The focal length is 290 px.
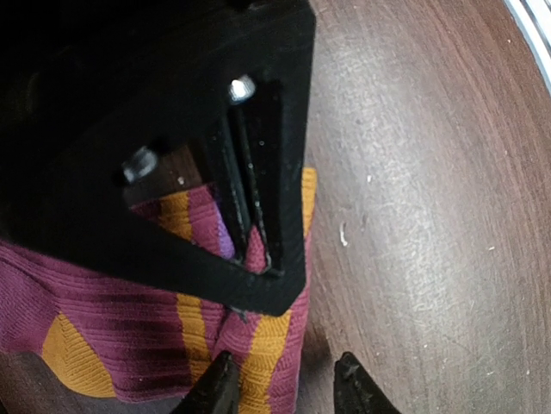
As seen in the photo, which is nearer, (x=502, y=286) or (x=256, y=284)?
(x=256, y=284)

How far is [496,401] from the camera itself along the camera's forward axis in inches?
4.07

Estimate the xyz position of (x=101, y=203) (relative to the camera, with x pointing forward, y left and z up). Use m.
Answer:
(0.032, 0.023, 0.002)

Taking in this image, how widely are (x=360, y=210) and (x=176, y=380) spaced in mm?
95

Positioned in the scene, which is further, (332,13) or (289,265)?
(332,13)

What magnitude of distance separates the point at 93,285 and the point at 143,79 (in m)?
0.095

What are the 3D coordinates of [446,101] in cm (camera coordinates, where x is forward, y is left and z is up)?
(9.9, -6.6, 4.6)

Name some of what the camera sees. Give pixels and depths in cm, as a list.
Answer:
- striped sock (113, 320): 9.2 cm

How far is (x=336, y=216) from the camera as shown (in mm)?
101

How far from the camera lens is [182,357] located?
9.7 centimetres

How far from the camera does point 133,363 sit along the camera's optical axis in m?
0.091

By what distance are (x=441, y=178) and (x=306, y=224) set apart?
5.9cm

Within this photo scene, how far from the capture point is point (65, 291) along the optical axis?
0.304 feet

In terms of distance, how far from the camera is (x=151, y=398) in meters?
0.091

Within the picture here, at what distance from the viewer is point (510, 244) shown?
10.0 cm

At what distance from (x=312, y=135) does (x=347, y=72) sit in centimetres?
2.9

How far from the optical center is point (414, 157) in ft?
0.327
